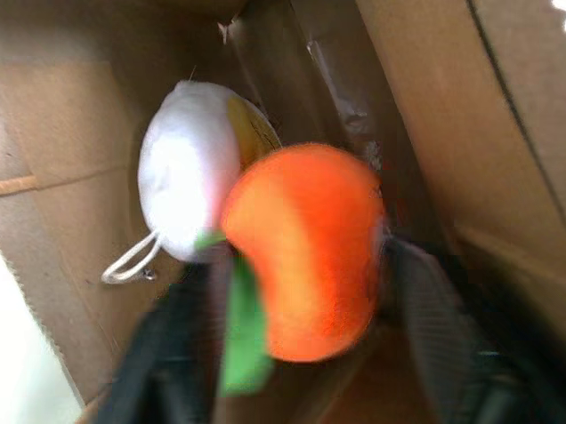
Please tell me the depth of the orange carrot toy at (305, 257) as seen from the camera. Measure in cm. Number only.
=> 8.9
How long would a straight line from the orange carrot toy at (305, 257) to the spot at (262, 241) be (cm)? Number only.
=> 1.3
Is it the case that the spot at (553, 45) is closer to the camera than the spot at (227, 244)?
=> yes
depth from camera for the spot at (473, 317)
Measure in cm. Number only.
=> 6.5
